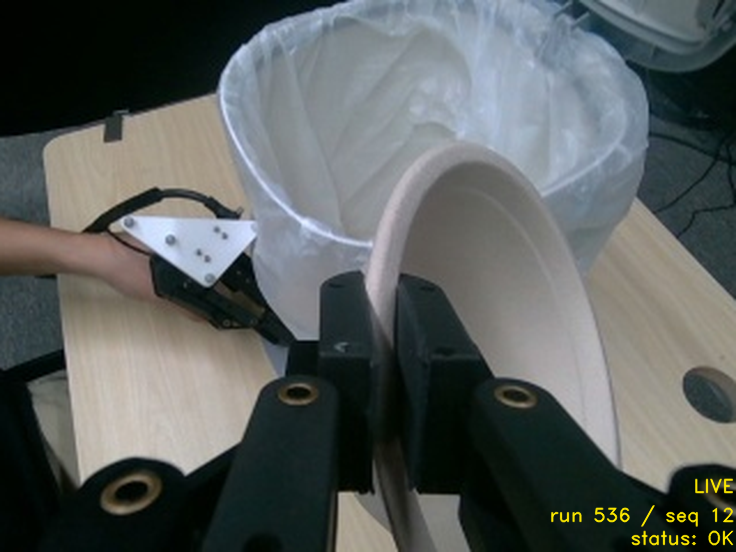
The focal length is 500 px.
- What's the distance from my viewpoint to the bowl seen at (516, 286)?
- Maybe 207 mm.
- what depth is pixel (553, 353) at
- Close to 207 mm.
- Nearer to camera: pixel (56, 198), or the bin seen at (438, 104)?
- The bin seen at (438, 104).
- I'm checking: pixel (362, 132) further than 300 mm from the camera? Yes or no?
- yes
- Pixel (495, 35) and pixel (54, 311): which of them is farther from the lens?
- Looks like pixel (54, 311).
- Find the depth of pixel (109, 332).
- 448 mm from the camera.
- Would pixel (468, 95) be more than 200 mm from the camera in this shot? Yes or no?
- yes
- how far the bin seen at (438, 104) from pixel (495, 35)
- Around 66 mm, point to point.
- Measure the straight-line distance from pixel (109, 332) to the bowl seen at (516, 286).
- My estimate is 389 mm.
